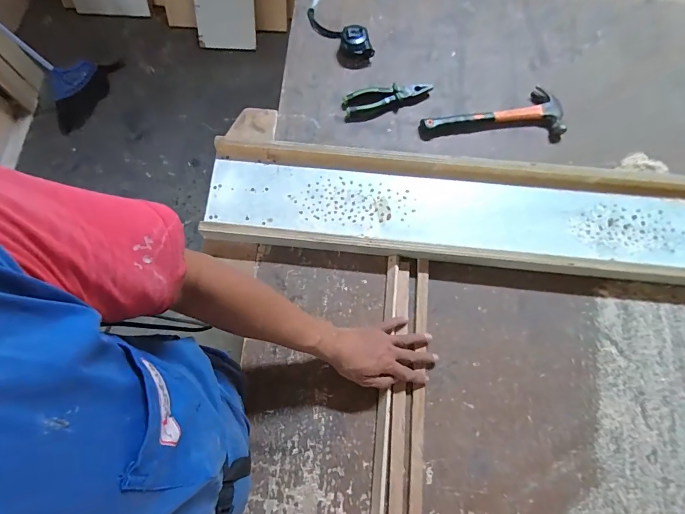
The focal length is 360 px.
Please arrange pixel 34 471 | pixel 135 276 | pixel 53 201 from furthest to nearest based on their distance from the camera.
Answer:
pixel 135 276, pixel 53 201, pixel 34 471

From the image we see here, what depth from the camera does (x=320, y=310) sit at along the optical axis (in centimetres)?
62.2

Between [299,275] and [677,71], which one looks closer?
[299,275]

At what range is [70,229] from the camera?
226 mm

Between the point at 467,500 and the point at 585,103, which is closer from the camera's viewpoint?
the point at 467,500

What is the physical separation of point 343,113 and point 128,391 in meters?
0.65

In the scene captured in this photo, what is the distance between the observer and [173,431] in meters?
0.26

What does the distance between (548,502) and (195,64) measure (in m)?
2.00

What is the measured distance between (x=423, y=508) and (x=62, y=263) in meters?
0.59

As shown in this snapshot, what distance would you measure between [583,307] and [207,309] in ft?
2.03

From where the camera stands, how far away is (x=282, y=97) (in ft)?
2.44

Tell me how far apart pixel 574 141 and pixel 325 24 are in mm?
549

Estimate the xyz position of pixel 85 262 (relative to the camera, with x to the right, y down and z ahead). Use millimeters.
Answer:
(-177, 4, 234)

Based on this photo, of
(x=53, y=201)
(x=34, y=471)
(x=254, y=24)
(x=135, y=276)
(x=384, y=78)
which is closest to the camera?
(x=34, y=471)

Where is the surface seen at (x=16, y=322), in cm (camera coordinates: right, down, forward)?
(-16.7, 3.4, 17.0)

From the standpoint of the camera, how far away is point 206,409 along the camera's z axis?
13.83 inches

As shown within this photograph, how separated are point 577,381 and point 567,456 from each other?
11.8 centimetres

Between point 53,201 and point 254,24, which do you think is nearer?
point 53,201

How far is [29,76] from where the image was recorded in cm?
142.6

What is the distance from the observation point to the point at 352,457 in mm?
557

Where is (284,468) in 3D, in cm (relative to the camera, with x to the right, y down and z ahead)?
(-9.4, 33.6, 54.5)

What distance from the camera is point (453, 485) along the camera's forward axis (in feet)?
1.82

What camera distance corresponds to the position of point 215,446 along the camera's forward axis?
328 millimetres
